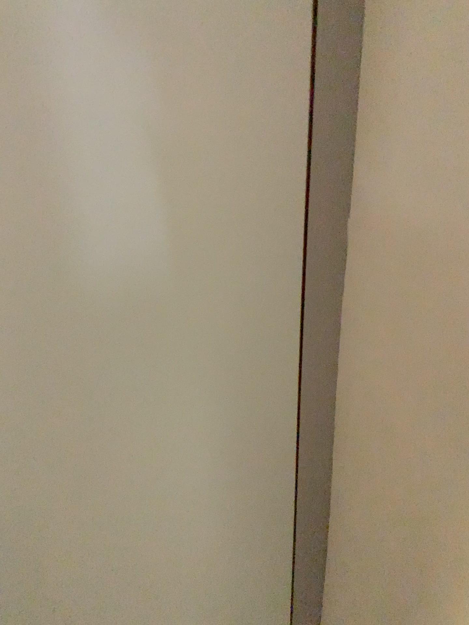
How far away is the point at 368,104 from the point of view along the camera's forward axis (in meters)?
0.49

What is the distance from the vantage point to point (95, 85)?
449 mm

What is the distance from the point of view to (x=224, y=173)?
19.9 inches

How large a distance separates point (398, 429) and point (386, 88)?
0.31m

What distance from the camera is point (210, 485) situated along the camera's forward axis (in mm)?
666

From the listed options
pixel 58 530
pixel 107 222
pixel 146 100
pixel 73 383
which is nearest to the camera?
pixel 146 100

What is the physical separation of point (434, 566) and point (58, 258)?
0.43 m

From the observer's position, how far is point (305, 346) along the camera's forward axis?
609mm

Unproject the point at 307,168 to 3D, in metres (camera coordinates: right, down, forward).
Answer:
(0.07, -0.14, 0.52)

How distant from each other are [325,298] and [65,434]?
0.33m

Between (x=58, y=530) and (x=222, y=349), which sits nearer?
(x=222, y=349)

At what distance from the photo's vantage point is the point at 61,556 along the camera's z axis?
65 centimetres

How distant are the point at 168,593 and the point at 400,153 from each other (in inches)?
25.5

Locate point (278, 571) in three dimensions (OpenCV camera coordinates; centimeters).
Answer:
(7, 39, 77)

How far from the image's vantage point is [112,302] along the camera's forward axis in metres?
0.53

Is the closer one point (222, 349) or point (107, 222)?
point (107, 222)

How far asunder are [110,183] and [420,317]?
30cm

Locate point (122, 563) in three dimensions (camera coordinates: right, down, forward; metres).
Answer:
(-0.15, 0.34, 0.68)

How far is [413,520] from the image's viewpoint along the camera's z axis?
1.53ft

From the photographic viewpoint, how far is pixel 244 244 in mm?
541

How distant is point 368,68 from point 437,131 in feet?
0.46

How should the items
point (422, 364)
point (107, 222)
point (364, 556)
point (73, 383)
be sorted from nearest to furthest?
point (422, 364), point (107, 222), point (73, 383), point (364, 556)
